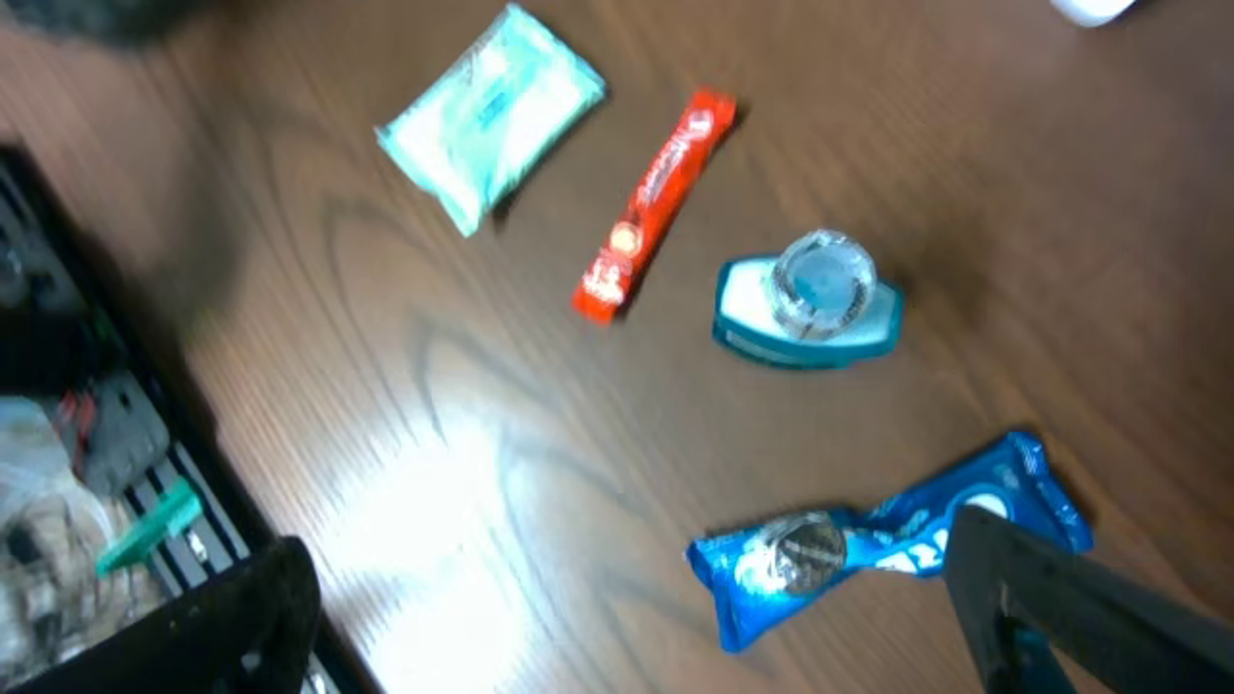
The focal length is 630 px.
To reach the teal pouch starting at the blue cookie packet located at (x=768, y=565), which would be the wrong way to move in the image, left or right?
Options: right | left
right
If the blue cookie packet located at (x=768, y=565) were packed so it is in the same image column as the teal pouch, would that mean pushing it right?
Options: no | yes
no
Suppose the gripper picks items starting from the bottom of the frame and working up. Which of the teal pouch or the red stick packet located at (x=602, y=295) does it pick first?
Options: the teal pouch | the red stick packet
the red stick packet
